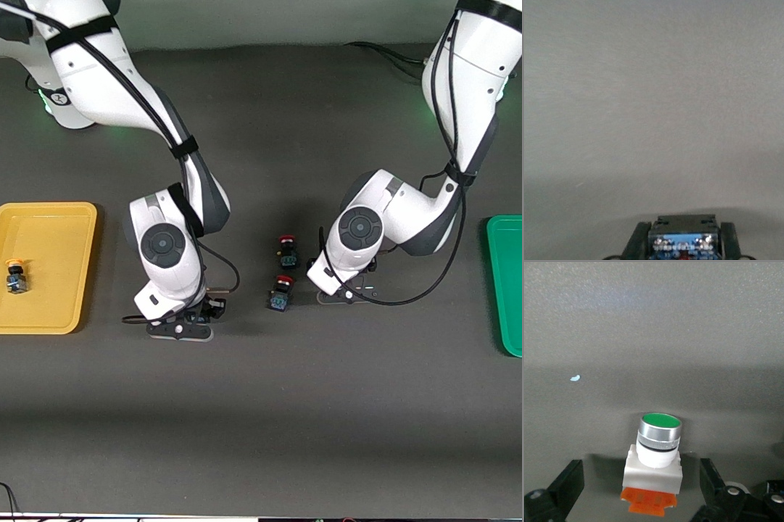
is the spot at <694, 151> further away than 4 inches from cam
Return a boolean. -> true
Tell me the distance between the camera and the spot at <767, 143>. [inches] Number only. -> 7.3
Where along the depth axis is the spot at <716, 236>, counting from the camera in inches? Number only. -> 5.4
From where this photo was taken, how far away is the spot at <778, 69> in inches? Number only. -> 7.2
Work out how far the spot at <732, 190> is from the camera's viewpoint. [inches] Number only. -> 7.4
camera to the spot at <767, 143> distance pls
[inches] Number only. -> 7.3
What's the 3D distance the spot at <767, 143> to the spot at <778, 69> in inches? Number only. -> 1.9
